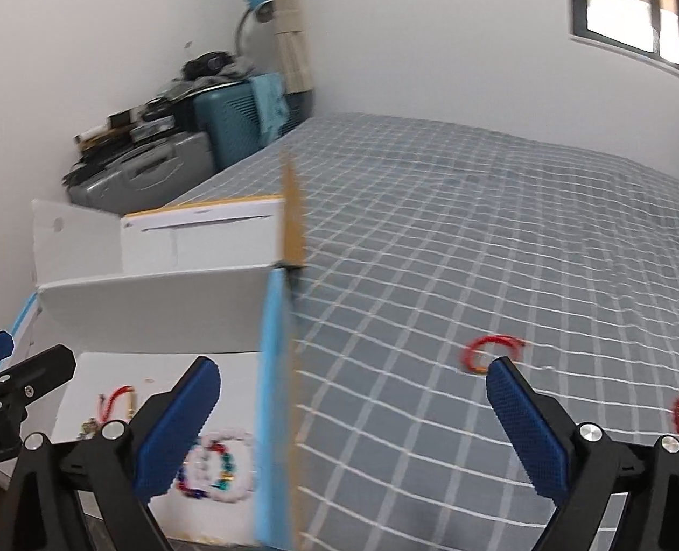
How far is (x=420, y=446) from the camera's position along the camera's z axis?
0.873ft

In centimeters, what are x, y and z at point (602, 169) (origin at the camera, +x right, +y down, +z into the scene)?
(76.9, -31.2, 71.1)

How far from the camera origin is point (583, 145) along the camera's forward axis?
32.13 inches

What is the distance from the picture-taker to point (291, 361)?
1.075ft

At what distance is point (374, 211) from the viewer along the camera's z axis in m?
0.666

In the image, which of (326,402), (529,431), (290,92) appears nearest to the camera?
(529,431)

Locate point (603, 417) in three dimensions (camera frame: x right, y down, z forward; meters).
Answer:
(0.278, 0.154, 0.245)

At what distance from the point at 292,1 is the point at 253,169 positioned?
2.367ft

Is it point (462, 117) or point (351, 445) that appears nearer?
point (351, 445)

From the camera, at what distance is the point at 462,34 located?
0.825 m

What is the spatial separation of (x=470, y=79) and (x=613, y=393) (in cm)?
103.2

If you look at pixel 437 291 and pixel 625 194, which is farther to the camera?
pixel 625 194

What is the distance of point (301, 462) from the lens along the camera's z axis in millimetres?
266

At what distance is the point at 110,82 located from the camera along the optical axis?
29.07 inches

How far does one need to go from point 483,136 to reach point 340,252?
72.9 cm

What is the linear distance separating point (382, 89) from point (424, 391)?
111.6cm

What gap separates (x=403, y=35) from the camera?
92.2 cm
